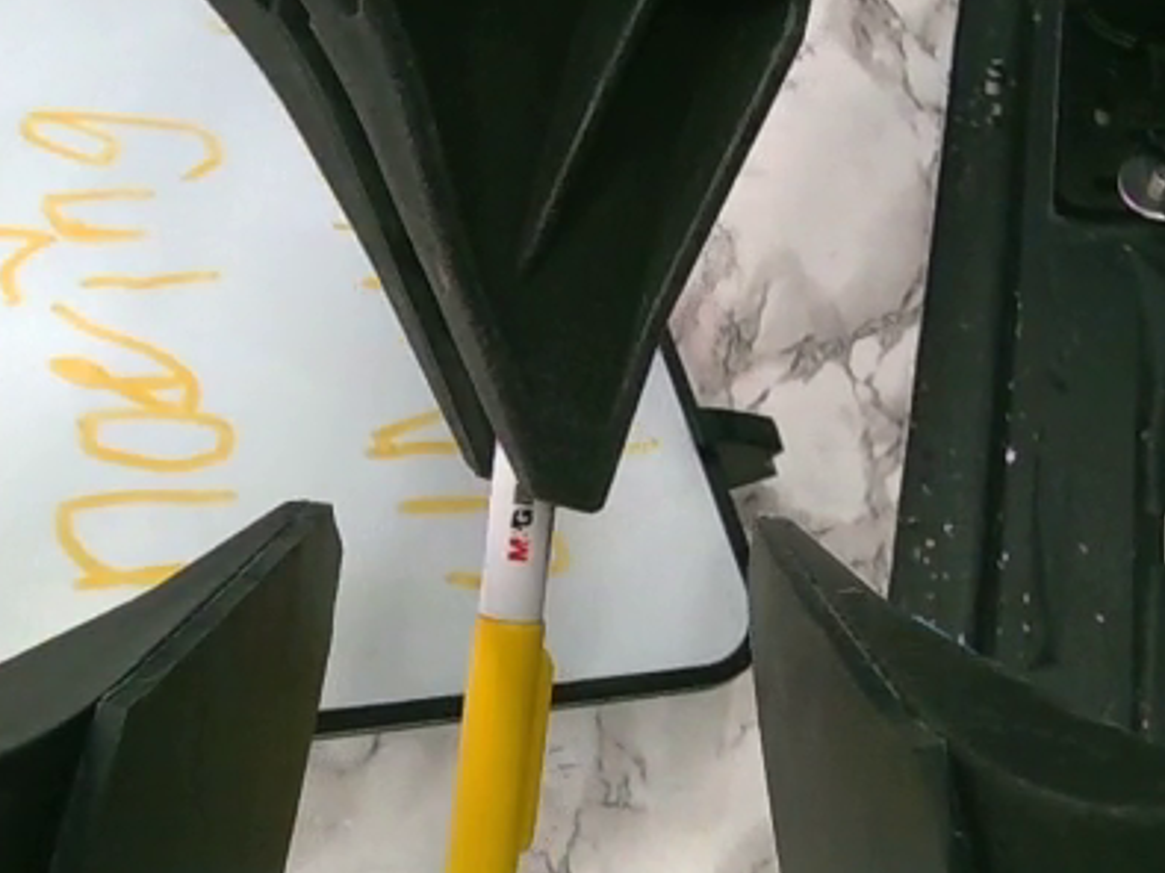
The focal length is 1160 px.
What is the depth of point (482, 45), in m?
0.146
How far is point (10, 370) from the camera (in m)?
0.294
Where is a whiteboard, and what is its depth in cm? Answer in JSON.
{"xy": [10, 308], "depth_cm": 30.5}
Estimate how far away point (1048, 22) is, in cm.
45.1
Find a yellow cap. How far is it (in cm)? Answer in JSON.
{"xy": [505, 691], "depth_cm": 17.4}
